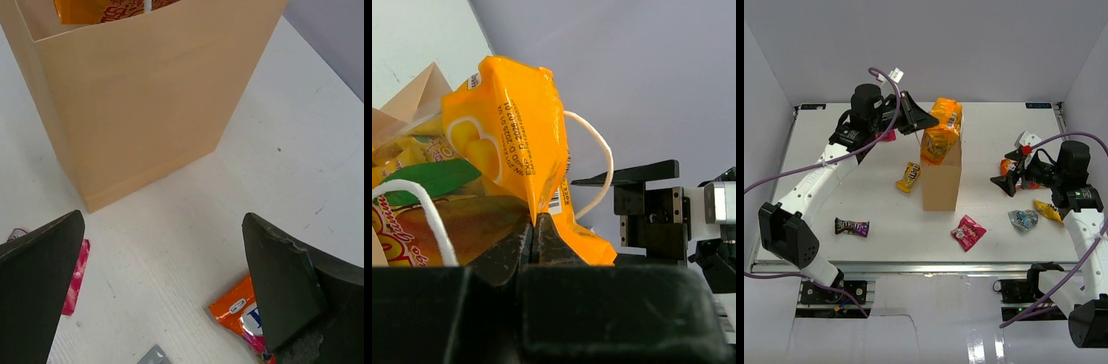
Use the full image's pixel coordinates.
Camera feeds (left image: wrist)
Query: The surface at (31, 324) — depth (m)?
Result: 0.095m
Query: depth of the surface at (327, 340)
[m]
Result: 0.069m
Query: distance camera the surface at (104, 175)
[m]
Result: 0.319m
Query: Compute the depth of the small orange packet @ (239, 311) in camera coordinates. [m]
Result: 0.348m
